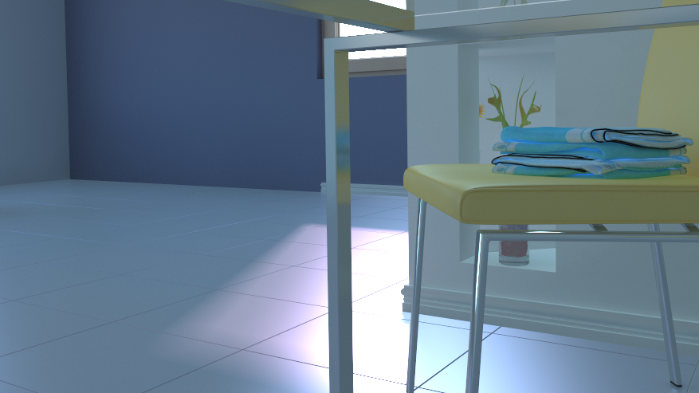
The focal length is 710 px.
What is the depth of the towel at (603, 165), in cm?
97.7
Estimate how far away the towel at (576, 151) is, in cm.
97.9
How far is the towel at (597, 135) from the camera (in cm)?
97.7
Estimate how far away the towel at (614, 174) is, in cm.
98.3
